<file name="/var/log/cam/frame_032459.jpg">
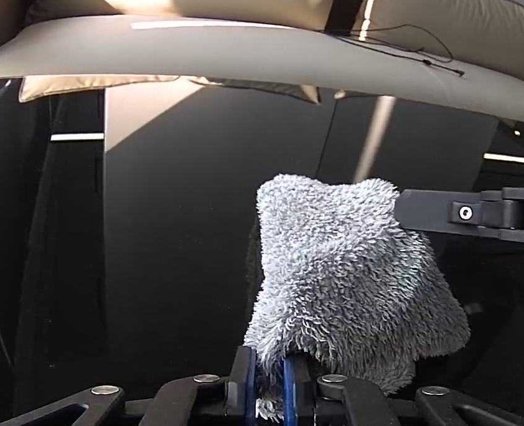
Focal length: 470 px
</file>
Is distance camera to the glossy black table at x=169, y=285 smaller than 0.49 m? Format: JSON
{"value": true}
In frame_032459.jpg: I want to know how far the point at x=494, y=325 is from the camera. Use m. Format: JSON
{"value_m": 0.255}
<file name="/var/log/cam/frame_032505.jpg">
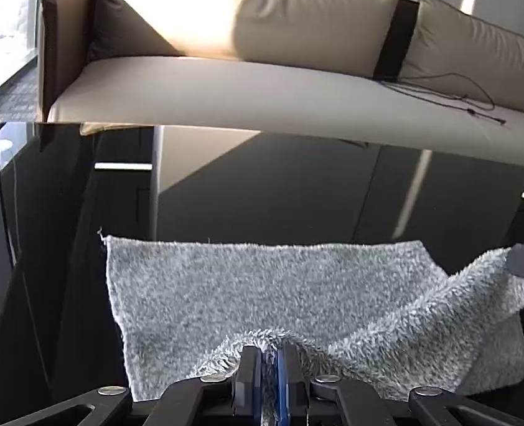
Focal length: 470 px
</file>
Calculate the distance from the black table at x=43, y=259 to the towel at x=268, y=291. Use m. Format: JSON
{"value_m": 0.169}
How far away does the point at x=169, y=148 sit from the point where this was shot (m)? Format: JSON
{"value_m": 0.535}
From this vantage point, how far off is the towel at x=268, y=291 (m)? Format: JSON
{"value_m": 0.319}
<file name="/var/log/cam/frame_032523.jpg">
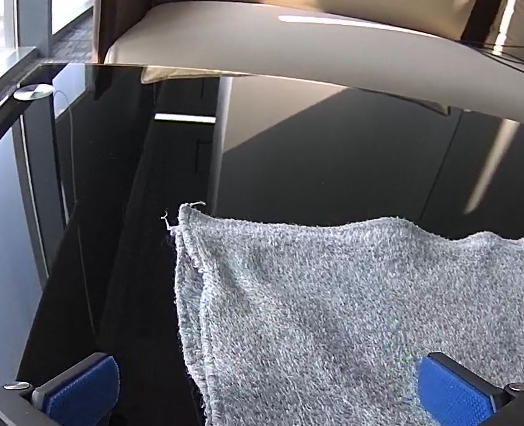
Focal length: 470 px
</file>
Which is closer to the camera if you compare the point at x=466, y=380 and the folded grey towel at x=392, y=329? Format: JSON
{"value": "point at x=466, y=380"}
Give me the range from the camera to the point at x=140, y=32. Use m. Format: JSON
{"value_m": 0.768}
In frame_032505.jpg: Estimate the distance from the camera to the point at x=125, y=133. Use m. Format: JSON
{"value_m": 0.558}
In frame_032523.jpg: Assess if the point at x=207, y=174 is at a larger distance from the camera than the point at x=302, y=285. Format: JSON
{"value": true}
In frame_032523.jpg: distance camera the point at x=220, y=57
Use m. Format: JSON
{"value_m": 0.706}
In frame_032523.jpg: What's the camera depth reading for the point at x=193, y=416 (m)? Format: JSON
{"value_m": 0.163}
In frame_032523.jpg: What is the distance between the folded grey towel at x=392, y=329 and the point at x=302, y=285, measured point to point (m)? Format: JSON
{"value_m": 0.047}
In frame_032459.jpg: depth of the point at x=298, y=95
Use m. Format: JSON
{"value_m": 0.560}
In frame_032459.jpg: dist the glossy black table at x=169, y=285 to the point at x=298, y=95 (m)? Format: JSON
{"value_m": 0.379}
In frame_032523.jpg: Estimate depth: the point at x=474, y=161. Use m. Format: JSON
{"value_m": 0.394}
